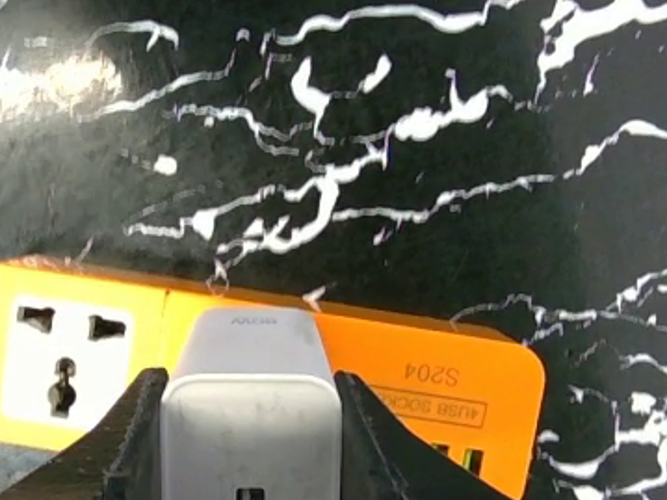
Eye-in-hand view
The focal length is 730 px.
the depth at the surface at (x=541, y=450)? 23.0 cm
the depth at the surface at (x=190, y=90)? 21.8 cm
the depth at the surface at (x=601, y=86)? 22.7 cm
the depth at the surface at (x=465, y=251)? 22.6 cm
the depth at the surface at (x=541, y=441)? 23.0 cm
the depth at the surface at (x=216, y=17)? 21.8 cm
